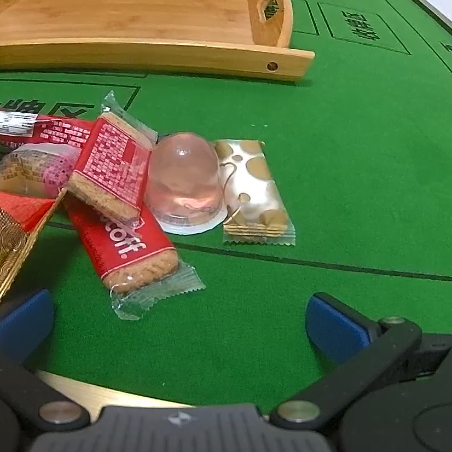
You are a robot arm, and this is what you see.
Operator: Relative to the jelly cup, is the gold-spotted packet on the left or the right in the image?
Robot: right
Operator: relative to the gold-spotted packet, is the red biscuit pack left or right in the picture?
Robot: left
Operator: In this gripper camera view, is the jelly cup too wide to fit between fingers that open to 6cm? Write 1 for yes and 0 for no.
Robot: 0
